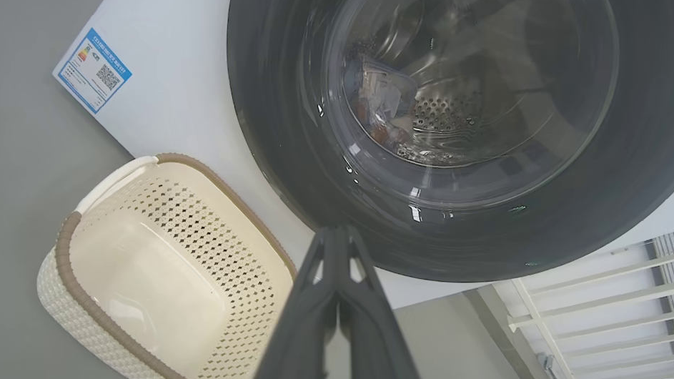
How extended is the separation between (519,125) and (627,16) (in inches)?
5.44

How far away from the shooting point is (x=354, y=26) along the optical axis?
36.0 cm

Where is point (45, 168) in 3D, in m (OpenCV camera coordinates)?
(-0.368, -0.026, 0.439)

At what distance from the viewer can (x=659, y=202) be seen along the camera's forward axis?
1.069 feet

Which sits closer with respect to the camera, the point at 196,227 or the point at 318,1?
the point at 318,1

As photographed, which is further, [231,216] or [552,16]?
[231,216]

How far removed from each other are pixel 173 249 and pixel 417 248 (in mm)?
358

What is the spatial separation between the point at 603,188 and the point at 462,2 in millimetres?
236

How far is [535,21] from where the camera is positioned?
1.060 ft

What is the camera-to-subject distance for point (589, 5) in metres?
0.294

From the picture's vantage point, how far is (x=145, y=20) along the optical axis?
386 mm

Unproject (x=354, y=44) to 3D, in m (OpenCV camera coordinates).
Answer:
(0.019, -0.157, 0.373)

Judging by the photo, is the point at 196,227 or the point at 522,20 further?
the point at 196,227

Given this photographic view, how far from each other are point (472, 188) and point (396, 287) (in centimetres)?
19.3

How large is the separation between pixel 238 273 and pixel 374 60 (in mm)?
371

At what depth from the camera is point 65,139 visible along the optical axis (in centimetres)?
47.1

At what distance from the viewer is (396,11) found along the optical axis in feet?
1.146

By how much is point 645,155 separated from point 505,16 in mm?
188

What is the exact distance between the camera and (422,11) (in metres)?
0.348

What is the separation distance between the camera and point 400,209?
431mm

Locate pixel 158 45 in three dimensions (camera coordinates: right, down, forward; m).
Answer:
(-0.208, -0.168, 0.400)
